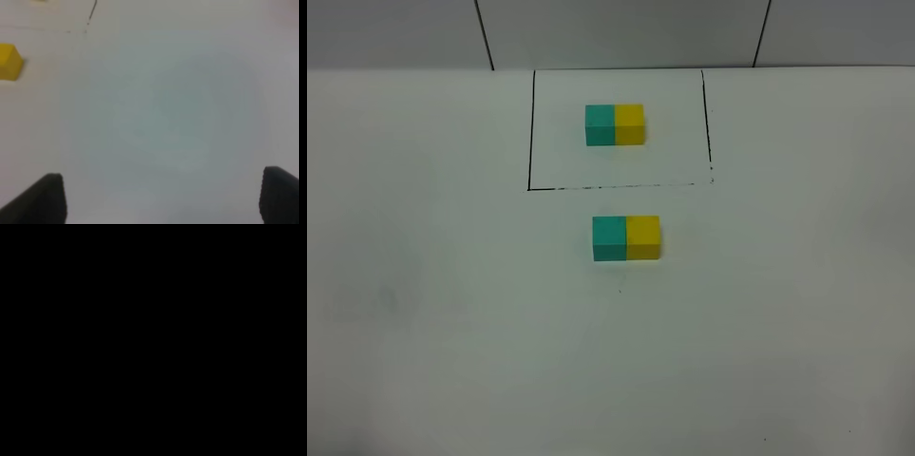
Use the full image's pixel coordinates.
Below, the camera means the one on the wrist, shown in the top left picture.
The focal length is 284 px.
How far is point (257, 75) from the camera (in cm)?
45.7
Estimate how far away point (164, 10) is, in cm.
52.9
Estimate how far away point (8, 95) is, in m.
0.41
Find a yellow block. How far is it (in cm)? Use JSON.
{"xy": [9, 62], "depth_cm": 40.5}
